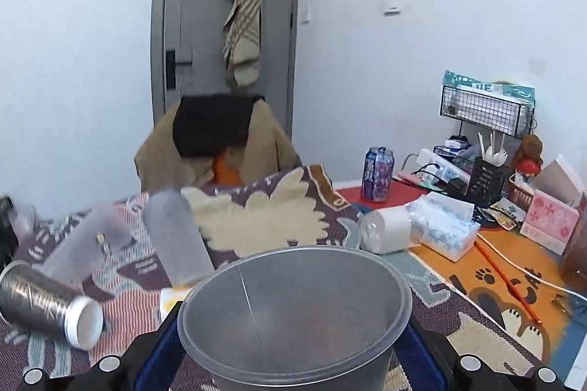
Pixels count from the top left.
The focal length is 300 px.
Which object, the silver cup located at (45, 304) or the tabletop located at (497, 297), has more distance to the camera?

the tabletop

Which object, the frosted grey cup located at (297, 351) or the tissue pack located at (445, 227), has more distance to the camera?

the tissue pack

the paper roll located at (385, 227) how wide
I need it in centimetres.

7.7 cm

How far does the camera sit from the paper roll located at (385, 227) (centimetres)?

42.4 cm

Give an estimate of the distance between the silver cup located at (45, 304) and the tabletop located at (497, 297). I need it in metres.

0.617 m

